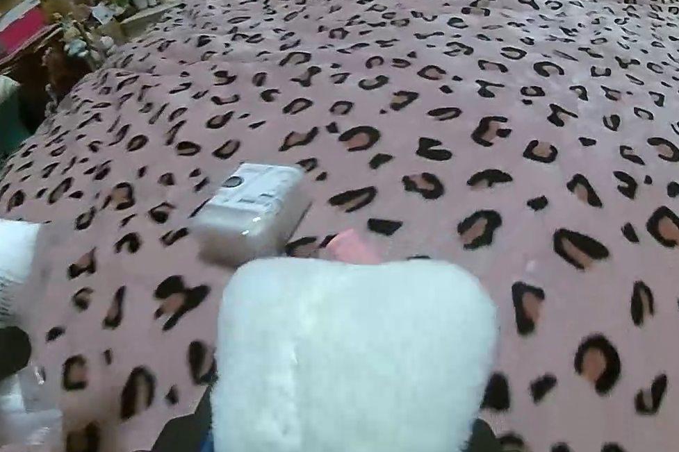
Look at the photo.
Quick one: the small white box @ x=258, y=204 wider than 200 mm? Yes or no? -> no
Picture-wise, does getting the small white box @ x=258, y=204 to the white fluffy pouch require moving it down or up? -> down
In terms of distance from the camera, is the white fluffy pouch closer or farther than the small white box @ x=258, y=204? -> closer
